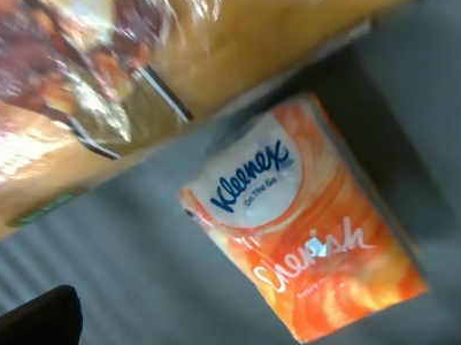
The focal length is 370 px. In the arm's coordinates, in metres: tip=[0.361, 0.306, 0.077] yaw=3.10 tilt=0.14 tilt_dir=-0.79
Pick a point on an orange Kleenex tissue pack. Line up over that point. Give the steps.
Orange Kleenex tissue pack: pixel (300, 238)
Going straight down, the gripper lands at: (279, 248)
Error right in the image: about 0.007 m
Error up in the image: about 0.003 m
Image right, in the arm's axes = (cos(yaw), sin(yaw)) = (cos(3.10), sin(3.10)) = (-0.999, 0.042)
Image up, in the arm's axes = (-sin(yaw), cos(yaw)) = (-0.042, -0.999)
Move = error right * image right + error up * image up = 0.007 * (-0.999, 0.042) + 0.003 * (-0.042, -0.999) = (-0.007, -0.003) m
Target = tip + move = (0.361, 0.306) + (-0.007, -0.003) = (0.354, 0.303) m
Length of the move = sqrt((-0.007)^2 + (-0.003)^2) = 0.008 m
Lined up before the move (within 0.02 m)? 0.008 < 0.02, so yes
